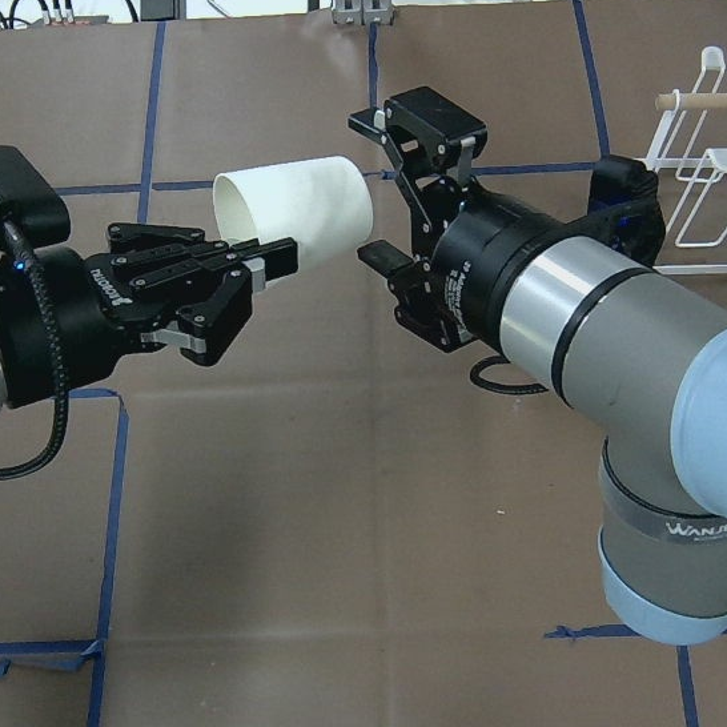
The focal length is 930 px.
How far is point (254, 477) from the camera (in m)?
0.855
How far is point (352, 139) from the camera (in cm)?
100.1
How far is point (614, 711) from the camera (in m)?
0.750
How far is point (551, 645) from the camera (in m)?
0.775
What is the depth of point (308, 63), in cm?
105.0
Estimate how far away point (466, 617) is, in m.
0.789
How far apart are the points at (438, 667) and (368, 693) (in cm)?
6.2
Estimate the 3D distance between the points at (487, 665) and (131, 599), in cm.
31.2
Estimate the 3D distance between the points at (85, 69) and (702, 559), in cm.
90.4
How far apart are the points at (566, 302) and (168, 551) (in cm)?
50.9
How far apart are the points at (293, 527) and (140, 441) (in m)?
0.170
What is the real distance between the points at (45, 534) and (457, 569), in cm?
37.1
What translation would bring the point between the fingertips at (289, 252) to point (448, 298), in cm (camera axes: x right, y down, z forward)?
8.9, 3.5, -6.6
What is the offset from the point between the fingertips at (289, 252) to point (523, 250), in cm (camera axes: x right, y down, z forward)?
12.5, 1.3, -9.1
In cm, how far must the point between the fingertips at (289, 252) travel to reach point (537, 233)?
16.2
